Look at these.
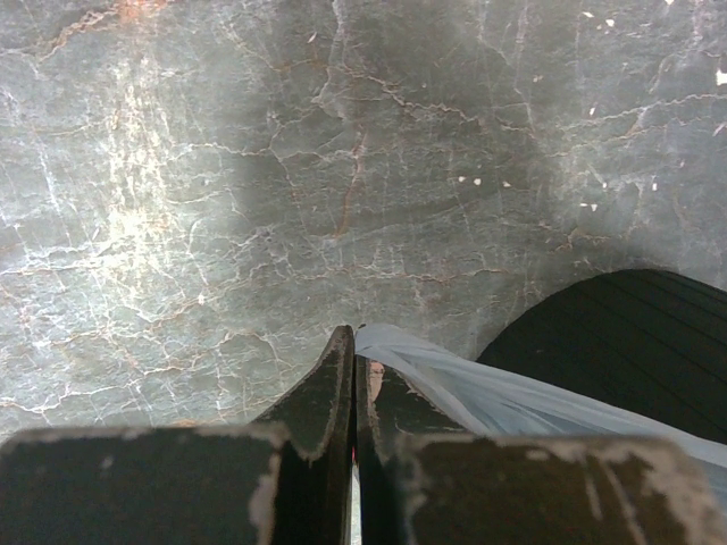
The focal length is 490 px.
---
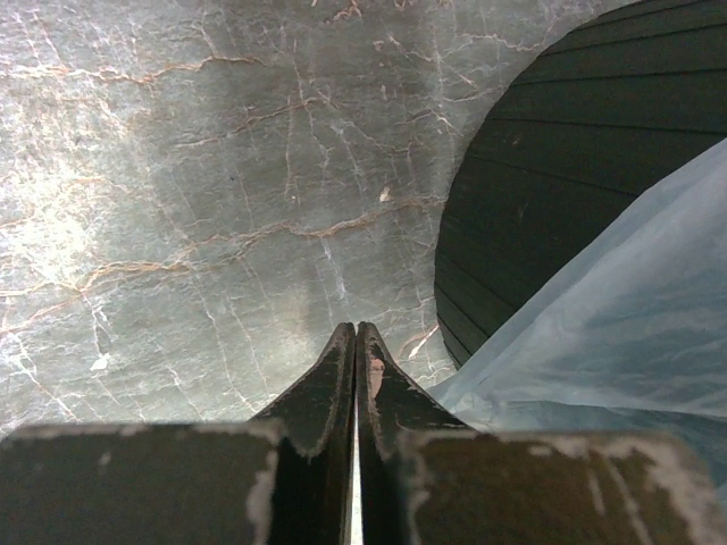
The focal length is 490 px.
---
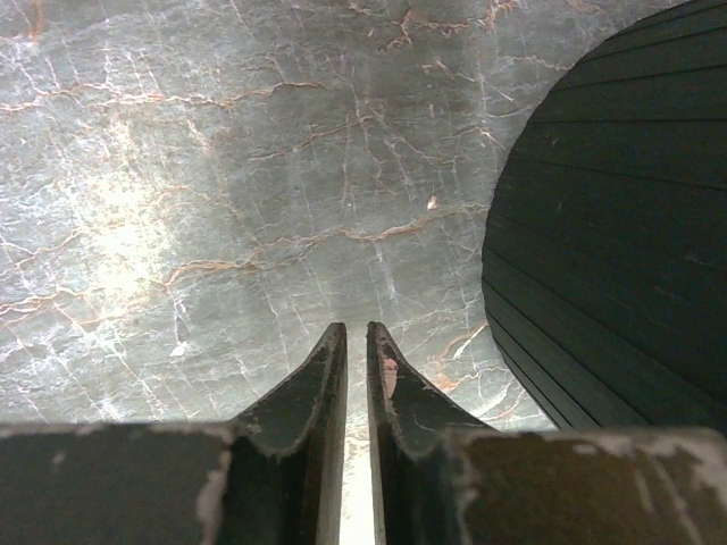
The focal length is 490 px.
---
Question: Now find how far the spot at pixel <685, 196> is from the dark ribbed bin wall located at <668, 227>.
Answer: 7 millimeters

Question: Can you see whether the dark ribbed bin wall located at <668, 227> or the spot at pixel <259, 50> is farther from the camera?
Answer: the spot at pixel <259, 50>

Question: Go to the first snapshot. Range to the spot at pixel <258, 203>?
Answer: 186 millimeters

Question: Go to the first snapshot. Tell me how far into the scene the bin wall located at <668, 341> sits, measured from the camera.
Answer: 193 millimeters

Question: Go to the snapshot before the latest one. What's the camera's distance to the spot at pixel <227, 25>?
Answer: 133 millimeters

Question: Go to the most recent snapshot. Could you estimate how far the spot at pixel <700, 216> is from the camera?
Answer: 103 millimeters

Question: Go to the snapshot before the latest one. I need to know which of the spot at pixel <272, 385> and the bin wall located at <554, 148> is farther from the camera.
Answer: the spot at pixel <272, 385>

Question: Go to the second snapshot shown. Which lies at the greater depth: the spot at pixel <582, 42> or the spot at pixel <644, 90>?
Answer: the spot at pixel <582, 42>

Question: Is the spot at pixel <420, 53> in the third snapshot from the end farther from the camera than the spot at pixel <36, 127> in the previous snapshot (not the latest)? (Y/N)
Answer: Y

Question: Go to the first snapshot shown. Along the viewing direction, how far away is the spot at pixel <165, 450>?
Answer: 32 millimeters

